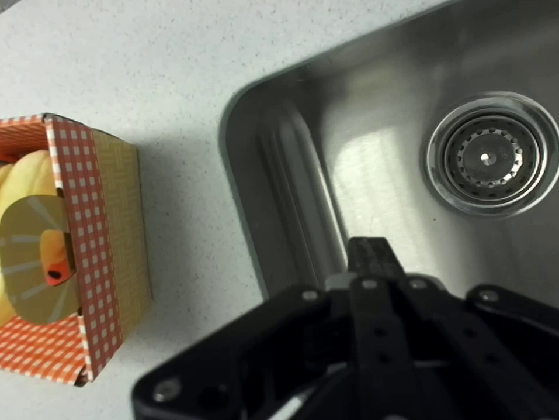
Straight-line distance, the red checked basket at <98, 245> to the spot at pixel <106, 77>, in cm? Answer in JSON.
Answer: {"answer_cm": 15.6}
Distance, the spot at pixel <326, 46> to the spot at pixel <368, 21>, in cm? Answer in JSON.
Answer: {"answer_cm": 3.2}
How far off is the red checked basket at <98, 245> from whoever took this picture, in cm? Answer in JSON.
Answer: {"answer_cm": 30.7}
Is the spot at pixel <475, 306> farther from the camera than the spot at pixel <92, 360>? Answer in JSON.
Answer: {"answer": false}
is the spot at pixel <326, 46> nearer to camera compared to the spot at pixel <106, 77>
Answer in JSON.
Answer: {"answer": true}
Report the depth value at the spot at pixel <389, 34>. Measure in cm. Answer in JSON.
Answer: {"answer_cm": 28.7}
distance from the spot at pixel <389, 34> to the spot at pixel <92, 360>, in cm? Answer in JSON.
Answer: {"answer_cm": 29.5}
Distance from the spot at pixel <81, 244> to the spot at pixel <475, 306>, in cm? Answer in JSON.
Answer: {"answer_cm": 25.2}
